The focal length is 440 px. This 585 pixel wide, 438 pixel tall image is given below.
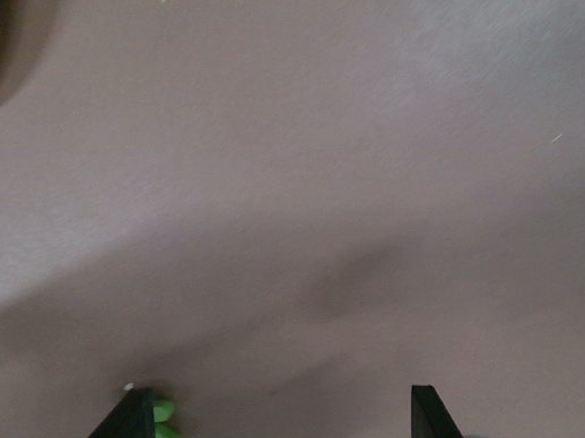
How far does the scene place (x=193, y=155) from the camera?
21.9 cm

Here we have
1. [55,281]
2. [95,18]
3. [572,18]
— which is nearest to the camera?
[572,18]

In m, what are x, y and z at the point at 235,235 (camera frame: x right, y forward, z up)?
(-0.029, 0.222, -0.008)

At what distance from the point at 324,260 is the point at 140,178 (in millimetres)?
101

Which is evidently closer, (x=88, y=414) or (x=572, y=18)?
(x=572, y=18)

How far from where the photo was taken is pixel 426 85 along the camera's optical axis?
0.20 meters

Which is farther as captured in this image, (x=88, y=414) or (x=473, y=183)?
(x=88, y=414)

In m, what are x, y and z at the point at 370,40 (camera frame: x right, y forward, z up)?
(0.036, 0.201, 0.082)

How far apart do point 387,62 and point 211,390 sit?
19.1cm

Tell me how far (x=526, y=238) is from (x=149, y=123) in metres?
0.19

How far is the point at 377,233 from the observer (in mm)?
213

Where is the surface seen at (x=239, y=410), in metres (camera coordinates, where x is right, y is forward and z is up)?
(-0.029, 0.236, -0.105)

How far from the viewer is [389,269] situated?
21.5 centimetres

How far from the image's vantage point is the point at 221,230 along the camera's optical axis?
0.731 feet

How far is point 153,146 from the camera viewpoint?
0.22 metres

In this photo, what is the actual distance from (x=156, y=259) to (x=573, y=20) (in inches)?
8.91

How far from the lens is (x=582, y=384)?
8.31 inches

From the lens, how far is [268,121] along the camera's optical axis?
21.2cm

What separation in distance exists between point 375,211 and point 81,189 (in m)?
0.15

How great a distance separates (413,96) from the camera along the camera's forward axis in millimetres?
202

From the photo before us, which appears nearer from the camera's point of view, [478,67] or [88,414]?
[478,67]

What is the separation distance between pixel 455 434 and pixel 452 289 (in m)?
0.11

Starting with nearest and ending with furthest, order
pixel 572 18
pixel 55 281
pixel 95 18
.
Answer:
pixel 572 18
pixel 95 18
pixel 55 281
